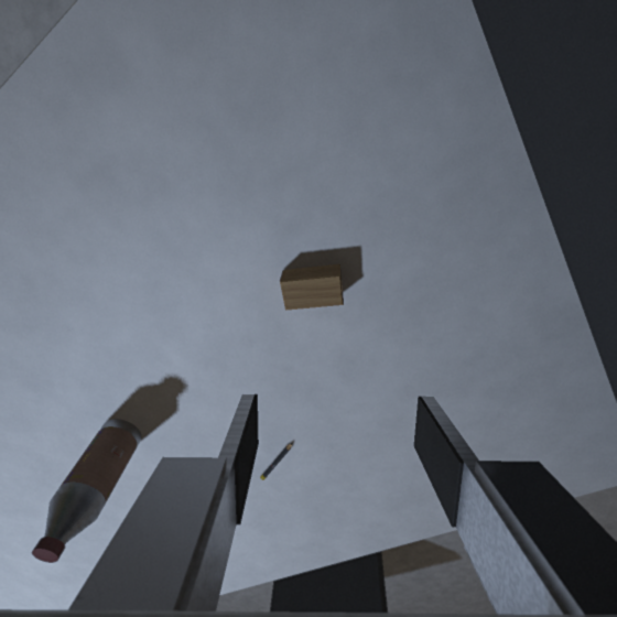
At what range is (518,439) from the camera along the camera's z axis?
1.740 ft

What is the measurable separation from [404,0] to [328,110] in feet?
0.319

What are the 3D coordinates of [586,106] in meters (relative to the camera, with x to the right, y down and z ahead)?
(0.170, -0.123, 0.226)

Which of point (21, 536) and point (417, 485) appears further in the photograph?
point (21, 536)

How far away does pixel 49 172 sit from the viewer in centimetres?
38.1

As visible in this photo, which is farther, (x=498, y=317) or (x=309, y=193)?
(x=498, y=317)

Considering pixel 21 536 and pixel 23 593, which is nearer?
pixel 21 536

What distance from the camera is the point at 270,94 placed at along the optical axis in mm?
334

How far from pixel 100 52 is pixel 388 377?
1.501ft

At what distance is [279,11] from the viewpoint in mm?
304

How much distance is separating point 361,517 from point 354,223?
525mm

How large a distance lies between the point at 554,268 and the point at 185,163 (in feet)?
1.320

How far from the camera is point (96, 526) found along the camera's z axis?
0.712m

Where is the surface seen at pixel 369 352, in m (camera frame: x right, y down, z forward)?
(0.078, 0.055, 0.469)

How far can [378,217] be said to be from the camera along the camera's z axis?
38.4 cm

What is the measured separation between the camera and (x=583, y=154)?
257mm

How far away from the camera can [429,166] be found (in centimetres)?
35.6
